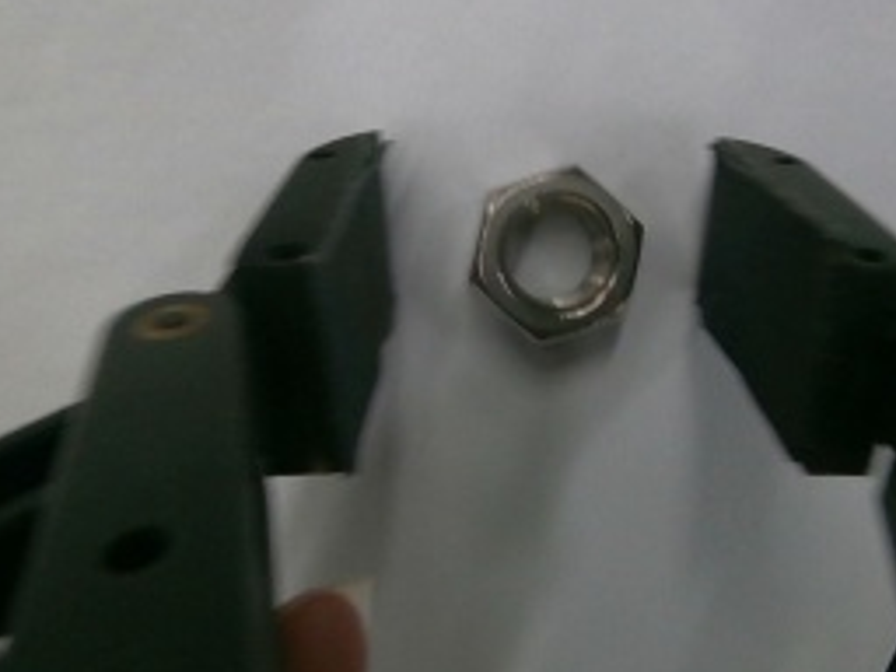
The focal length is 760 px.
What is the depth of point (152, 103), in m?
0.103
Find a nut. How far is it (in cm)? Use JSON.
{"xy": [561, 190], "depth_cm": 9.9}
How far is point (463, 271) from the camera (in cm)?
10.7
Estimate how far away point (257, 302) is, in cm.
7.3
